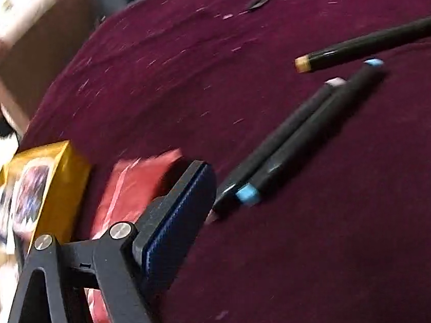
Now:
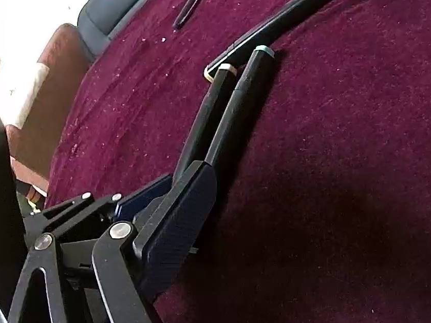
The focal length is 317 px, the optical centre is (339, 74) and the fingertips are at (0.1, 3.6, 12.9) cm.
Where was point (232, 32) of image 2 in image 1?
[321, 34]
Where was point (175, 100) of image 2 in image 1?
[247, 74]
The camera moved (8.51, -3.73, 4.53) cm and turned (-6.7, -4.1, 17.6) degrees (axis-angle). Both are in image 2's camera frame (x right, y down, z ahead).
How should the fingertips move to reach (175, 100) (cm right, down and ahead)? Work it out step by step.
In image 1: (247, 74)
Lens distortion: too large to triangulate
Depth by eye ≈ 27.2 cm
Right of the camera ≈ -15.5 cm
Down from the camera ≈ 2.5 cm
From the fingertips = (right, down, depth) - fingertips = (-15.5, 2.5, 27.2) - (0.1, 3.6, 12.9) = (-15.6, -1.1, 14.3) cm
If I closed now, would that point be between the fingertips? no
